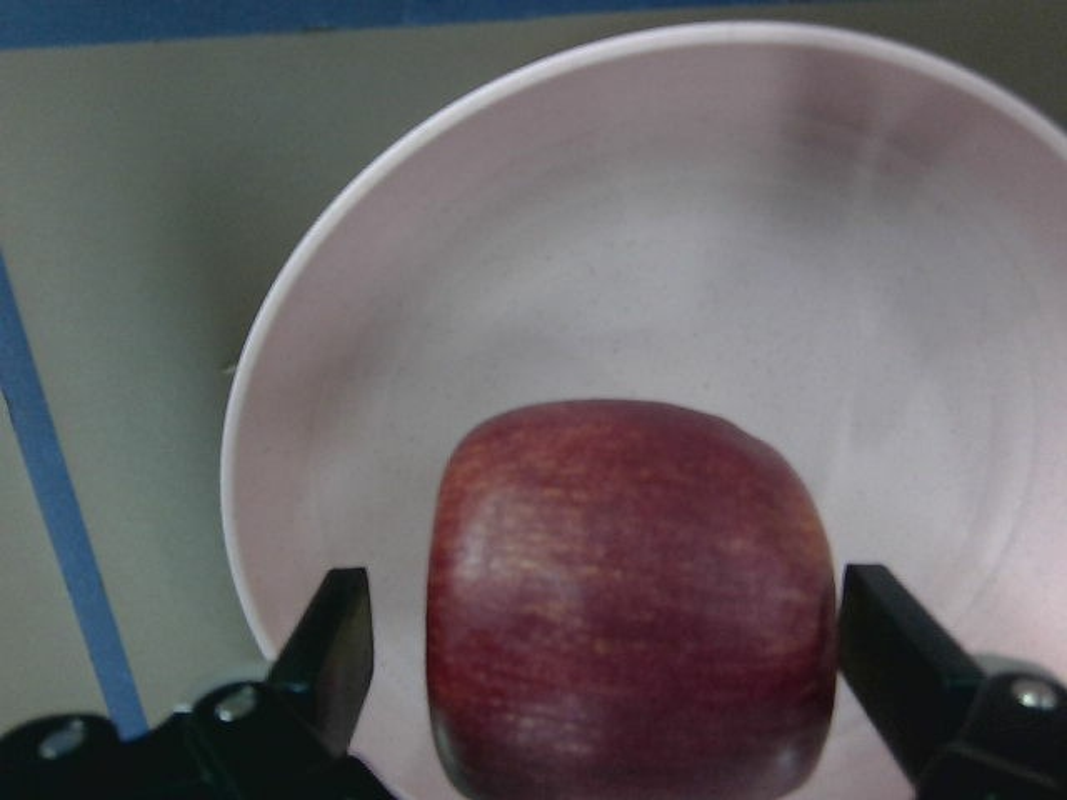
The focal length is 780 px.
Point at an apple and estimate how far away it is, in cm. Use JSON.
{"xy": [629, 599], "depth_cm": 11.3}
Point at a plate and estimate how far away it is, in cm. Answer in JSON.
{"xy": [667, 217], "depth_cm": 15.7}
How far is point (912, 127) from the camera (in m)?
0.136
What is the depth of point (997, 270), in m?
0.154
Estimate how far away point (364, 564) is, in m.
0.184
